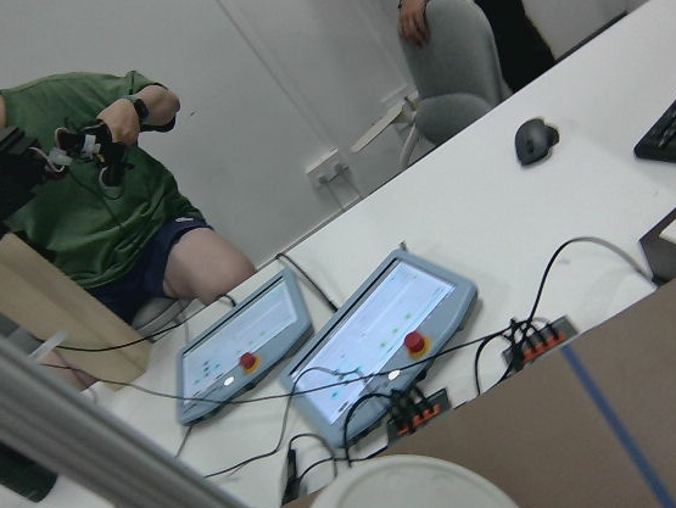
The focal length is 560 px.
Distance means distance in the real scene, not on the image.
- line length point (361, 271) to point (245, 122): 1.46 meters
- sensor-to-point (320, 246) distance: 1.19 meters
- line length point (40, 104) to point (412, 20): 0.95 meters
